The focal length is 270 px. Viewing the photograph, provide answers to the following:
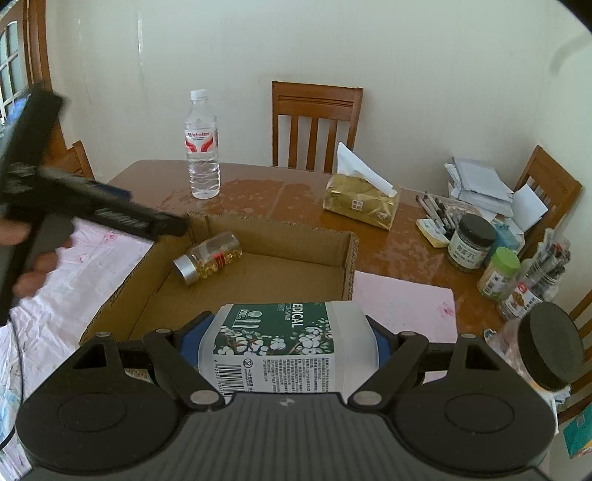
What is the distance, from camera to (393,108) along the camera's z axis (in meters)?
1.012

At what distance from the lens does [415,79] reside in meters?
0.893

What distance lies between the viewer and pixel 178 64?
1.042m

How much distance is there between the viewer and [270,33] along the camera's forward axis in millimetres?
891

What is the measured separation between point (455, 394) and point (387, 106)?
4.064ft

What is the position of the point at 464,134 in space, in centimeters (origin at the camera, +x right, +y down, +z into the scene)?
(81.8, -54.8, 98.5)

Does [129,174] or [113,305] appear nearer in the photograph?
[113,305]

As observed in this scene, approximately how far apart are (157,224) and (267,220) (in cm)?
21.0

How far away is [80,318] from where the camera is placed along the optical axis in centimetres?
31.1

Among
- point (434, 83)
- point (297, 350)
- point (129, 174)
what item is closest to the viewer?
point (297, 350)

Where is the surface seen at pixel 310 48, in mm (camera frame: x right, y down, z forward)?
(99, -856, 912)

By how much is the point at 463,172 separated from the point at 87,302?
1.286 m

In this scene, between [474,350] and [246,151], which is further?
[246,151]

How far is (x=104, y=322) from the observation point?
24.5cm

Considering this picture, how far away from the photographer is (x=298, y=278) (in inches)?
14.70

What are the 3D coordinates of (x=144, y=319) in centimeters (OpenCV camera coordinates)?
(-18.0, 8.2, 30.9)

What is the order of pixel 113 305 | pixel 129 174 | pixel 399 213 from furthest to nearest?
pixel 129 174
pixel 399 213
pixel 113 305

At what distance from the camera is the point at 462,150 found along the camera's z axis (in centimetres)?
103.7

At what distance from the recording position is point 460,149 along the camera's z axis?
1.037 m

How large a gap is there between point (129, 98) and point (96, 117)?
353mm

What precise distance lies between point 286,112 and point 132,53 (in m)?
0.957

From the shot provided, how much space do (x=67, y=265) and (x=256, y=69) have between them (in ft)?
3.562

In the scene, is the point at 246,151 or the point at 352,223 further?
the point at 246,151
